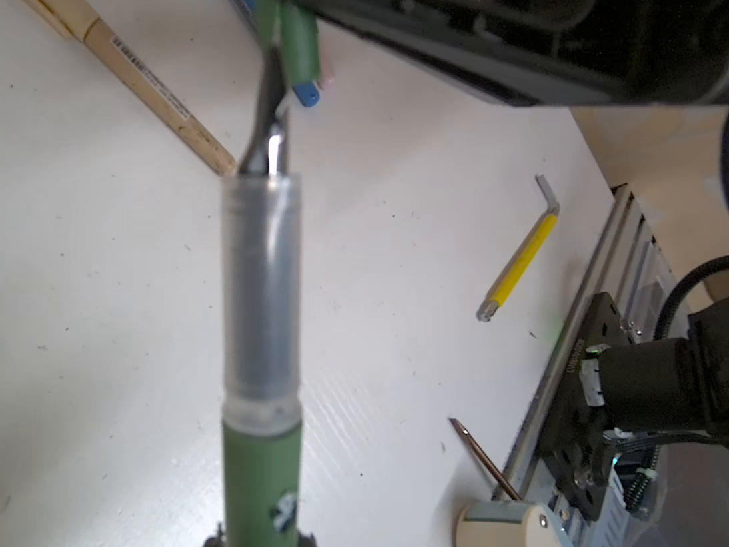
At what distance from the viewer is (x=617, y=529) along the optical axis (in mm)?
382

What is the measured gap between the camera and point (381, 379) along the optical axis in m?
0.25

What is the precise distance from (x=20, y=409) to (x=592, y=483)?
1.210 feet

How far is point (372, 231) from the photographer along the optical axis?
28.0 centimetres

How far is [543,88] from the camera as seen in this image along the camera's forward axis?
4.24 inches

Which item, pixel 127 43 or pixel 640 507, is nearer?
pixel 127 43

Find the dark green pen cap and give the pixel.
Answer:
(296,41)

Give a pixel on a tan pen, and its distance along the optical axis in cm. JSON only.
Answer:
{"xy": [100, 41], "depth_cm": 17.6}

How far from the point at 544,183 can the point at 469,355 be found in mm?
213

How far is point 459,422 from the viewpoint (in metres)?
0.28

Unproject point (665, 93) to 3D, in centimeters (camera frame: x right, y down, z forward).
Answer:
(5.2, -3.0, 9.9)

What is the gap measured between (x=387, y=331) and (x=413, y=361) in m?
0.03

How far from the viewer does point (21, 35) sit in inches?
6.31

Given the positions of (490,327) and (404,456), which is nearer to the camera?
(404,456)

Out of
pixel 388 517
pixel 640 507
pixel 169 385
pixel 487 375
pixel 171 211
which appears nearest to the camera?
pixel 169 385

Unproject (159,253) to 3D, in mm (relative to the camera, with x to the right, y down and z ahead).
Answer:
(-88, -8, 178)

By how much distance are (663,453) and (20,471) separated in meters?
0.53

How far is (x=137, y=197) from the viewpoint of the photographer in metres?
0.18

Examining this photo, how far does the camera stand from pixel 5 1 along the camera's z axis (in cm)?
15.9
